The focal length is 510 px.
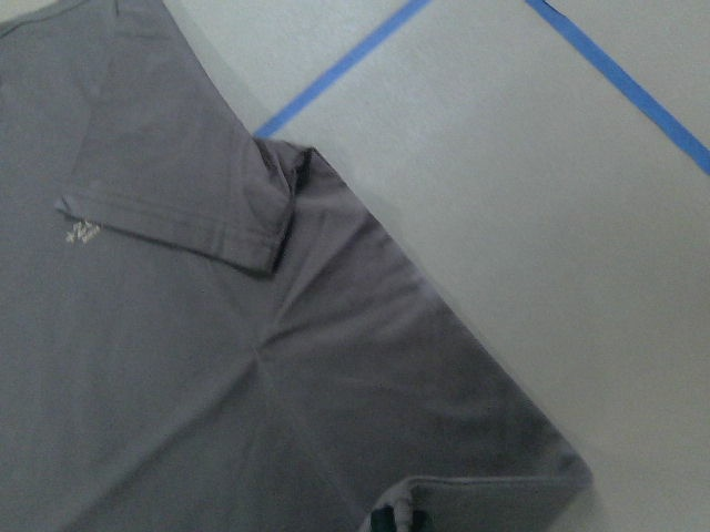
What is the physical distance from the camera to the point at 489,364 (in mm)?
291

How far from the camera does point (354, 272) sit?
316 millimetres

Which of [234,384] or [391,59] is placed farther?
[391,59]

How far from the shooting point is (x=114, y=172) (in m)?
0.380

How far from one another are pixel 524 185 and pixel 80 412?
1.084 feet

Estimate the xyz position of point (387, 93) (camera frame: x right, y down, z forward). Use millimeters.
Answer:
(21, -114, 342)

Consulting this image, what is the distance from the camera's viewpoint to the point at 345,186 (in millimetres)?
328

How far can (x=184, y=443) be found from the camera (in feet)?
1.078

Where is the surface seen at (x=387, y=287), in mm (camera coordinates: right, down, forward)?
(19, 14, 311)

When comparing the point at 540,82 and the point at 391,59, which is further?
the point at 391,59

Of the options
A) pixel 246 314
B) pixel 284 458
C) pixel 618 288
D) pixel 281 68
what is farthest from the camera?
pixel 281 68

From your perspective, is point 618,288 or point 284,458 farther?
point 284,458

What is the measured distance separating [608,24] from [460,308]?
192 millimetres

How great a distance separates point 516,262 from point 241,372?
0.183m

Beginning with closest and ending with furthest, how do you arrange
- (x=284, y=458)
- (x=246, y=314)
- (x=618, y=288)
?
(x=618, y=288), (x=284, y=458), (x=246, y=314)

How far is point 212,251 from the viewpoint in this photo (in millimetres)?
344

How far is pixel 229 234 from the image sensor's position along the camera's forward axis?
0.342 m

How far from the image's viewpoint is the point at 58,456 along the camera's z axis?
353mm

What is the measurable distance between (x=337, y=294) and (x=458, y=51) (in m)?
0.177

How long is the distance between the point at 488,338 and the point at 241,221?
0.175m

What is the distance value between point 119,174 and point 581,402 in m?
0.344

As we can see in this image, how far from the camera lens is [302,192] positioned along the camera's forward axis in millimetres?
335

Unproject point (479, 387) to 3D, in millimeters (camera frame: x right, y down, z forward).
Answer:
(70, 70, 291)
